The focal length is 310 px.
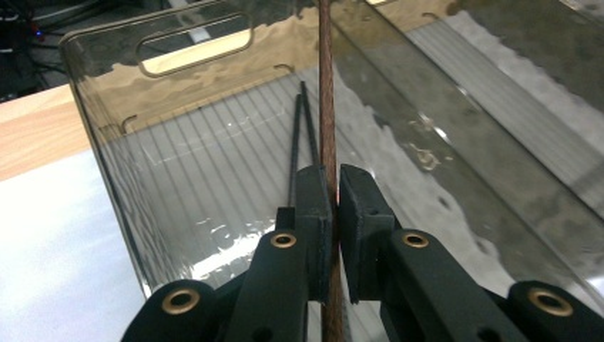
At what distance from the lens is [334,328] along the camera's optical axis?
0.079 meters

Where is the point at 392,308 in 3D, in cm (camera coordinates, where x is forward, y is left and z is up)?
(7.1, -2.1, -3.2)

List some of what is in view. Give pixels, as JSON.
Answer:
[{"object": "brown chopstick", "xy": [328, 107]}]

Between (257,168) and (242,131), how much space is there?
1.37 inches

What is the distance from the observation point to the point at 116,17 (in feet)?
4.109

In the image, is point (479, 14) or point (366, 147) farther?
point (479, 14)

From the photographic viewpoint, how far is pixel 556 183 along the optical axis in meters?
0.151

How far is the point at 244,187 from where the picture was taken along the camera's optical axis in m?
0.217

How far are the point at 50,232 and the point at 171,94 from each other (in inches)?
4.74

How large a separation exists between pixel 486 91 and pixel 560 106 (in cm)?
6.4

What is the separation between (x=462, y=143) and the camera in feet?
0.631

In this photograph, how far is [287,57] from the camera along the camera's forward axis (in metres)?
0.266

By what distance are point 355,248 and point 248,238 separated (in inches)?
5.20

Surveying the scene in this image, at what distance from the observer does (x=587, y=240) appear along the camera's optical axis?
0.493 feet

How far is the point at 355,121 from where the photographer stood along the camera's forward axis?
0.224m

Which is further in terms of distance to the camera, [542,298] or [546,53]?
[546,53]

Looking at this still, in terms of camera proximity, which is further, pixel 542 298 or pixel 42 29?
pixel 42 29

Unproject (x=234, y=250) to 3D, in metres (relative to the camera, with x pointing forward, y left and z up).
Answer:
(0.196, 0.043, -0.050)
